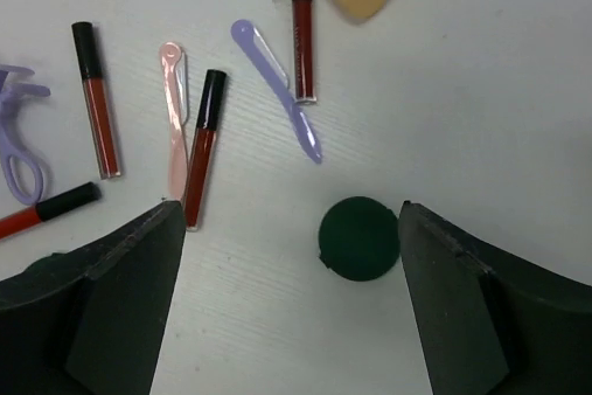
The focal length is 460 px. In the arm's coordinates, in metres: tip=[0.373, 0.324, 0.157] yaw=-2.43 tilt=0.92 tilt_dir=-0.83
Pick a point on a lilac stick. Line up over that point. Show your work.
Lilac stick: pixel (276, 88)
Going straight down, the gripper lands at: (300, 194)
Error right in the picture ≈ -0.015 m
Error up in the picture ≈ 0.068 m
Picture right, in the arm's axes = (cos(yaw), sin(yaw)) = (cos(-2.43), sin(-2.43)) = (-0.757, -0.653)
Picture up, in the arm's axes = (-sin(yaw), cos(yaw)) = (0.653, -0.757)
Move = error right × picture right + error up × picture up = -0.015 × (-0.757, -0.653) + 0.068 × (0.653, -0.757) = (0.056, -0.042) m
Goal = tip + move = (0.373, 0.324) + (0.056, -0.042) = (0.429, 0.282) m
Distance to move = √(0.056² + (-0.042)²) = 0.070 m
Lined up before moving (within 0.02 m)? 0.070 ≥ 0.02, so no
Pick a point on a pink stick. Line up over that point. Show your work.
Pink stick: pixel (173, 116)
Going straight down, the gripper lands at: (300, 194)
Error right in the picture ≈ -0.082 m
Error up in the picture ≈ 0.051 m
Picture right, in the arm's axes = (cos(yaw), sin(yaw)) = (cos(-2.43), sin(-2.43)) = (-0.757, -0.653)
Picture up, in the arm's axes = (-sin(yaw), cos(yaw)) = (0.653, -0.757)
Move = error right × picture right + error up × picture up = -0.082 × (-0.757, -0.653) + 0.051 × (0.653, -0.757) = (0.095, 0.015) m
Goal = tip + move = (0.373, 0.324) + (0.095, 0.015) = (0.468, 0.339) m
Distance to move = √(0.095² + 0.015²) = 0.096 m
Lined up before moving (within 0.02 m)? 0.096 ≥ 0.02, so no
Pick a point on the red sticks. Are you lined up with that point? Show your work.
Red sticks: pixel (95, 97)
Going straight down, the gripper lands at: (300, 194)
Error right in the picture ≈ -0.131 m
Error up in the picture ≈ 0.063 m
Picture right, in the arm's axes = (cos(yaw), sin(yaw)) = (cos(-2.43), sin(-2.43)) = (-0.757, -0.653)
Picture up, in the arm's axes = (-sin(yaw), cos(yaw)) = (0.653, -0.757)
Move = error right × picture right + error up × picture up = -0.131 × (-0.757, -0.653) + 0.063 × (0.653, -0.757) = (0.140, 0.038) m
Goal = tip + move = (0.373, 0.324) + (0.140, 0.038) = (0.513, 0.362) m
Distance to move = √(0.140² + 0.038²) = 0.145 m
Lined up (within 0.02 m)? 0.145 ≥ 0.02, so no
